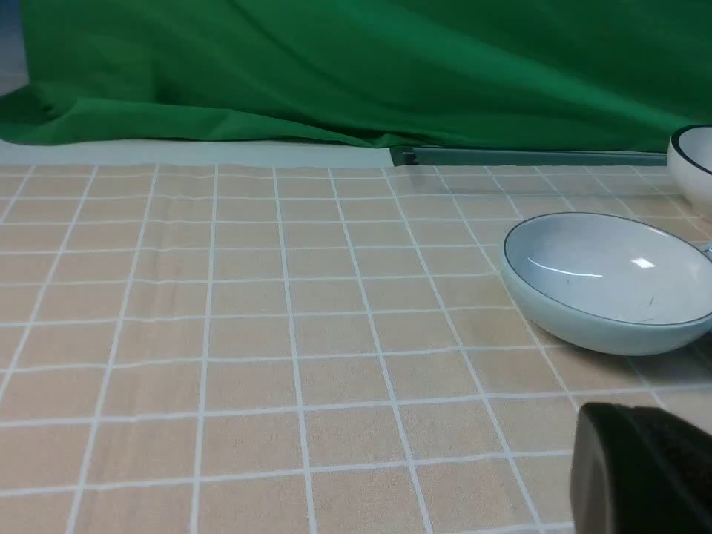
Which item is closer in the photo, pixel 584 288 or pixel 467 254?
pixel 584 288

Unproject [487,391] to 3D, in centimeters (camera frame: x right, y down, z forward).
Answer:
(8.1, 7.7, 40.7)

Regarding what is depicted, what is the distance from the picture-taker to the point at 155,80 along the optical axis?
23.43 inches

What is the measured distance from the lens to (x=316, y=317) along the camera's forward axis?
17.24 inches

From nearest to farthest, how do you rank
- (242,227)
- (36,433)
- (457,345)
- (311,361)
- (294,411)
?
(36,433), (294,411), (311,361), (457,345), (242,227)

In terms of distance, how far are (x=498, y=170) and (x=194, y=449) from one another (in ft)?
1.42

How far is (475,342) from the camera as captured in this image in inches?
17.84

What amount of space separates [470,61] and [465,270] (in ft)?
0.68

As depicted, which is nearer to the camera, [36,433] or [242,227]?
[36,433]

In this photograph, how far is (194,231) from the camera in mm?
504

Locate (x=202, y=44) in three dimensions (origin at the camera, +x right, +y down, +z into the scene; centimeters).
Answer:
(-13.2, -19.2, 58.6)

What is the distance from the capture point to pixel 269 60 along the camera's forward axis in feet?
1.97

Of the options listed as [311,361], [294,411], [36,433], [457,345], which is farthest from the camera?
[457,345]

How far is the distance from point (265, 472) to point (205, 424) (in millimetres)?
41

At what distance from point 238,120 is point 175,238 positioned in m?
0.17

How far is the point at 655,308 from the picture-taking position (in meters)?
0.43

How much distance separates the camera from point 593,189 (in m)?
0.61

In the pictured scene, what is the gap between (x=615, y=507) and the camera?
85 mm

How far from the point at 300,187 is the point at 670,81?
0.36 meters

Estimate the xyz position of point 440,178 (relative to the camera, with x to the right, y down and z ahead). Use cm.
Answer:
(8.2, -8.6, 64.8)

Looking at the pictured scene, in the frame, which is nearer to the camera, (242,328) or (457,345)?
(242,328)

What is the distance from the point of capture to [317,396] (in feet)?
1.21

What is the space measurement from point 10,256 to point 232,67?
266 mm
